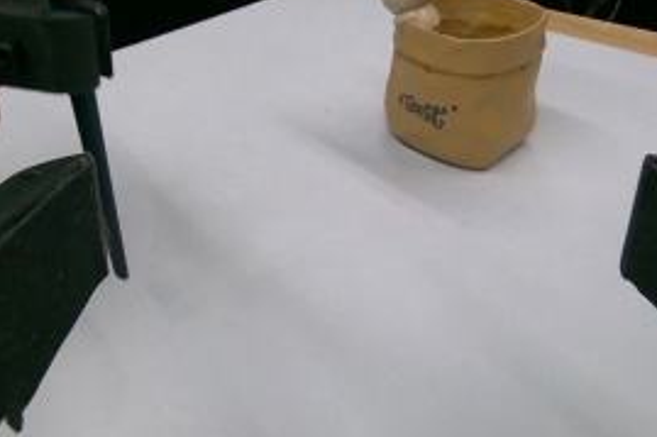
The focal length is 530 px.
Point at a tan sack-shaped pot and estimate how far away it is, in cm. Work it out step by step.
Location: (460, 108)
Opposite edges: (392, 65), (532, 88)
Span in the image = √((532 − 392)² + (88 − 65)²) = 142 px
Actual span ≈ 7.4 cm
Depth = focal length × actual span / span in the image = 530 × 7.4 / 142 = 27.6 cm
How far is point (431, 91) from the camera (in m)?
0.279
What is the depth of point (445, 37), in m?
0.259
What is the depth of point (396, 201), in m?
0.276
